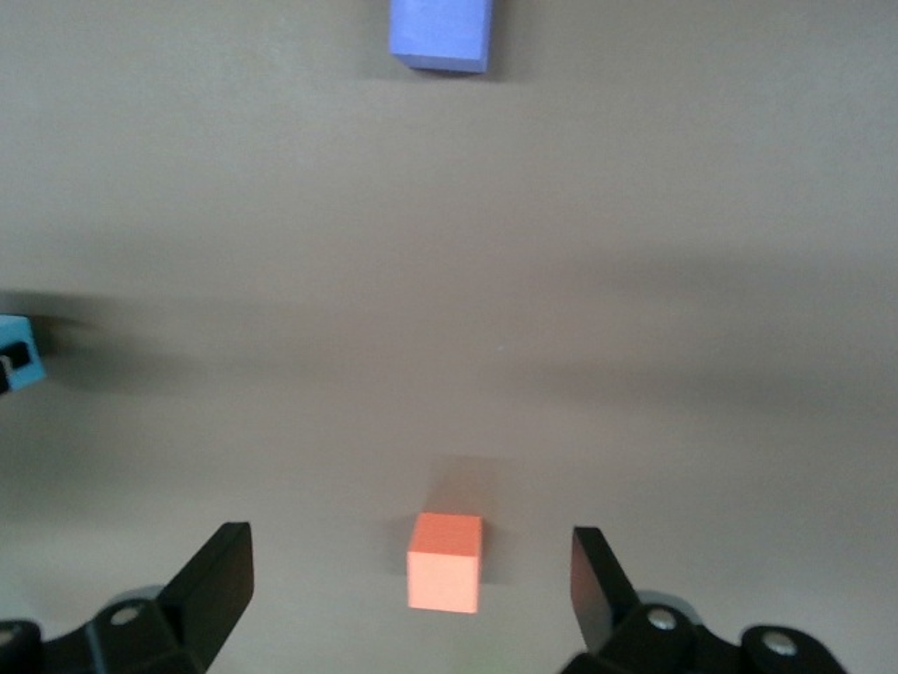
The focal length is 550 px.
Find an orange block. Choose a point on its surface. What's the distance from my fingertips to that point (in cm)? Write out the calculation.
Where the fingertips would meet: pixel (416, 537), depth ≈ 16.4 cm
Orange block: pixel (445, 563), depth ≈ 47.9 cm
Ahead = object depth - fingertip depth = 47.9 - 16.4 = 31.5 cm
Right of the fingertips ≈ 0.5 cm
Down from the fingertips ≈ 13.9 cm
Straight-line distance = sqrt(ahead^2 + right^2 + down^2) = sqrt(31.5^2 + 0.5^2 + 13.9^2) = 34.4 cm
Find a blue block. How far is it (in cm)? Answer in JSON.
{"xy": [16, 353], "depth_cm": 47.6}
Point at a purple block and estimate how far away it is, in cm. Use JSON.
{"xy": [442, 34], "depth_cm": 33.9}
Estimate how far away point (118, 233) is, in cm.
46.8
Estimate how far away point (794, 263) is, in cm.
41.8
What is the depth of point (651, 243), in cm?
42.4
